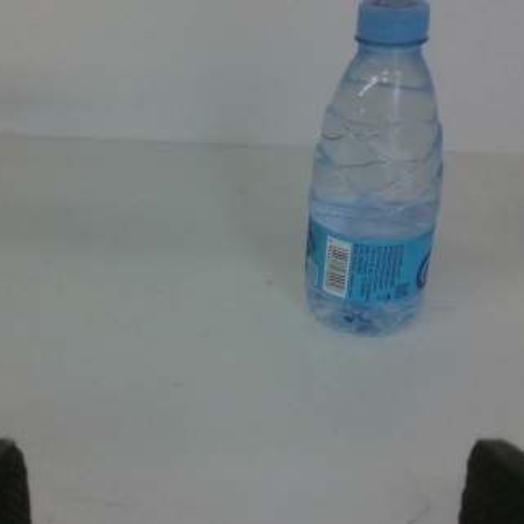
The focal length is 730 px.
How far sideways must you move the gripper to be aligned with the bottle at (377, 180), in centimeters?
Right 6.9 cm.

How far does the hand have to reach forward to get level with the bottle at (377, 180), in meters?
~0.233 m.

